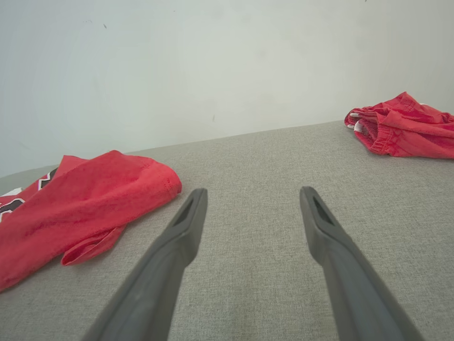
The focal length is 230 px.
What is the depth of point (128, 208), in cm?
24.2
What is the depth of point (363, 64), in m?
0.538
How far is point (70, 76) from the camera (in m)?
0.545
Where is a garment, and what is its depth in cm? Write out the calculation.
Position in the image: (401, 128)
Opposite edges: (422, 156), (425, 104)
Apparent span = sqrt((425 - 422)^2 + (156 - 104)^2) = 52 px
Actual span ≈ 6.5 cm
Depth = focal length * actual span / apparent span = 230 * 6.5 / 52 = 28.8 cm
